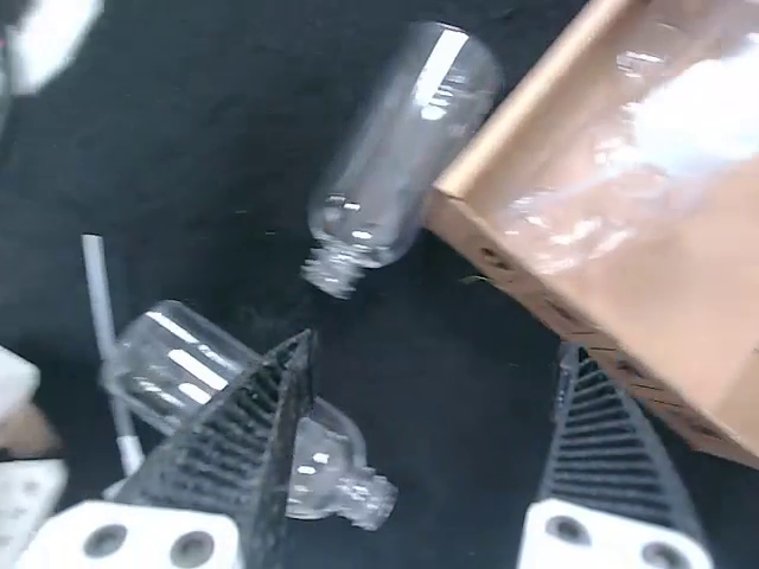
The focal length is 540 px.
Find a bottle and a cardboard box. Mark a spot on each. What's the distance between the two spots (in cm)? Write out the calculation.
Bottle: pixel (431, 101), depth ≈ 21.1 cm
Cardboard box: pixel (665, 311), depth ≈ 23.2 cm
Offset across the image ≈ 13.2 cm
Depth offset = 23.2 - 21.1 = 2.1 cm
Straight-line distance = sqrt(offset across the image^2 + depth offset^2) = sqrt(13.2^2 + 2.1^2) = 13.4 cm
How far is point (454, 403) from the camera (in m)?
0.226
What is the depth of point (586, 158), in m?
0.239
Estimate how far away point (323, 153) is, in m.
0.237
